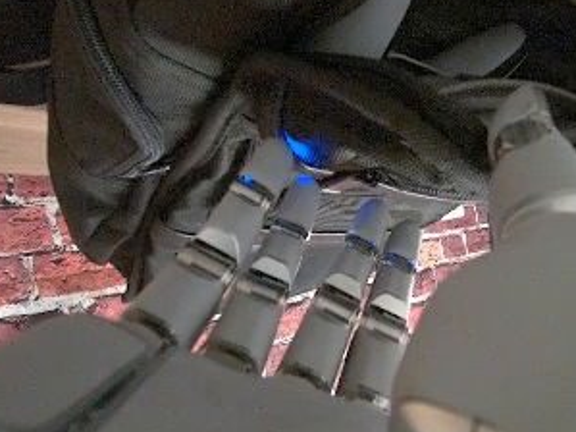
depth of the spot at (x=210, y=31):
0.18m
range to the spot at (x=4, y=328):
0.60m
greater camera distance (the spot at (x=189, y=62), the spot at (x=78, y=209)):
the spot at (x=78, y=209)
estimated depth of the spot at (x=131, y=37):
0.19m
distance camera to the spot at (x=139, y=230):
0.31m
